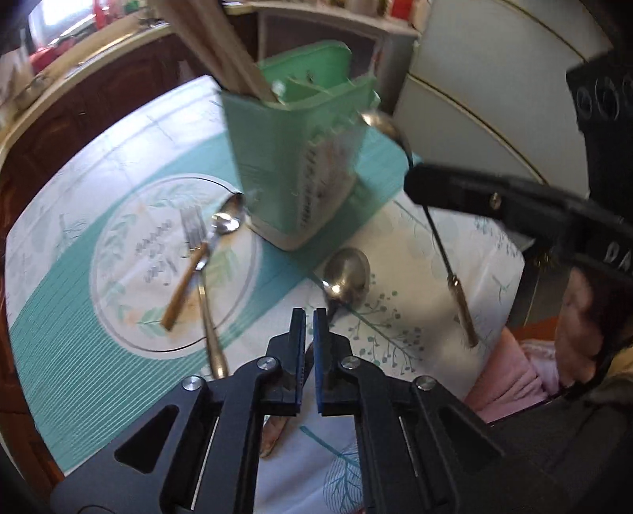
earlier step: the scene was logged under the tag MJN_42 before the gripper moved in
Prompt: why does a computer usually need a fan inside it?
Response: it moves air past hot parts like the processor so they don't overheat.

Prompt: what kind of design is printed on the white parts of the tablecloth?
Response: it has sprigs of leaves and other plant shapes printed on it.

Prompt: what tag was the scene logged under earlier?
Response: MJN_42

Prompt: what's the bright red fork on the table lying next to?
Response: the fork isn't red, its prongs are silver, and it's next to a spoon

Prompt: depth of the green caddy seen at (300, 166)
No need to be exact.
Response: Looking through the camera, the green caddy seen at (300, 166) is about 134 mm away.

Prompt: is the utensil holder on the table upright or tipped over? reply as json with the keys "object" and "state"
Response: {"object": "utensil holder", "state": "upright"}

